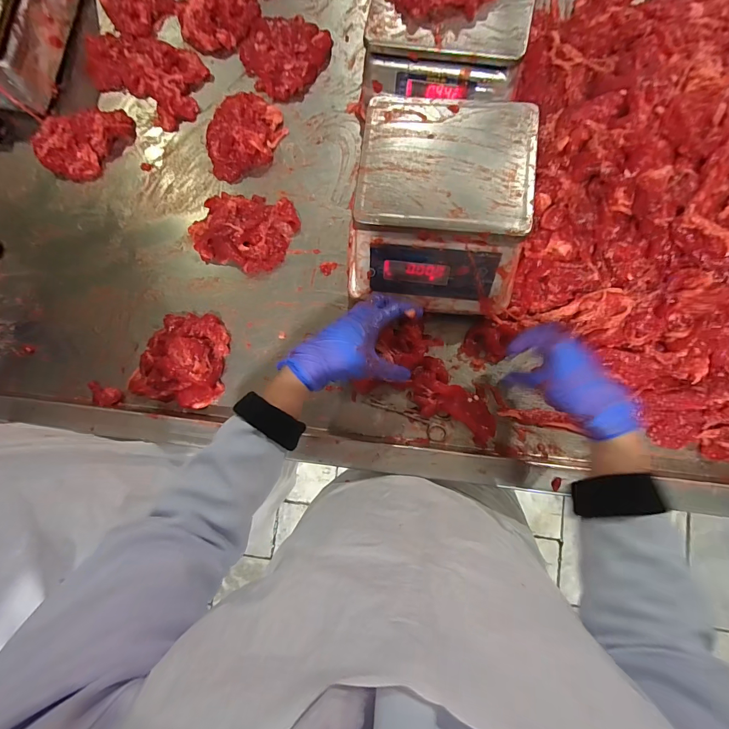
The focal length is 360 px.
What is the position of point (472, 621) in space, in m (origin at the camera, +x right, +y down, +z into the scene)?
(0.055, 0.132, 0.185)

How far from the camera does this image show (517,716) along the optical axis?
140 millimetres

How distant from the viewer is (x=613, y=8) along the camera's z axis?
563 millimetres

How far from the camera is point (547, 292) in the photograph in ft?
1.660

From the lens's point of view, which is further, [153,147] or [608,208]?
[153,147]

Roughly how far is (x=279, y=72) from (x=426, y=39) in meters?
0.258

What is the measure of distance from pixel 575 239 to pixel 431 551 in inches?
18.18

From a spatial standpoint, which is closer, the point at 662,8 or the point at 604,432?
the point at 604,432

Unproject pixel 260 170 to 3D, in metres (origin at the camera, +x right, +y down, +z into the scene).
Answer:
(-0.177, -0.331, 0.615)

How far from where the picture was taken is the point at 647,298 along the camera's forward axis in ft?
1.540

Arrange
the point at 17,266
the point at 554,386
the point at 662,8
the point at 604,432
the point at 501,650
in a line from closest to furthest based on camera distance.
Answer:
1. the point at 501,650
2. the point at 604,432
3. the point at 554,386
4. the point at 662,8
5. the point at 17,266

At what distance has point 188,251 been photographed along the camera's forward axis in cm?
60.8

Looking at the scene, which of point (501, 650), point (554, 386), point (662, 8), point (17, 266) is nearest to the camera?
point (501, 650)

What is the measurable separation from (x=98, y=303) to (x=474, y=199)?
605 millimetres

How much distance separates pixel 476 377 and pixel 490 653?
397 millimetres

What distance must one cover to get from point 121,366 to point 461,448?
0.551 meters

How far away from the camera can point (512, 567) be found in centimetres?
27.2

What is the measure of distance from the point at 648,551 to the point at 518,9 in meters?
0.666

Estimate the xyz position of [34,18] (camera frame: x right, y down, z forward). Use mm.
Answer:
(-558, -583, 611)

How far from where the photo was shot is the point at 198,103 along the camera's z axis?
25.13 inches

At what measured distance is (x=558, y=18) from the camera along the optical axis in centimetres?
59.3

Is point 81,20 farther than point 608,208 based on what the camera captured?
Yes

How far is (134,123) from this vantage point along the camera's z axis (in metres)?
0.642
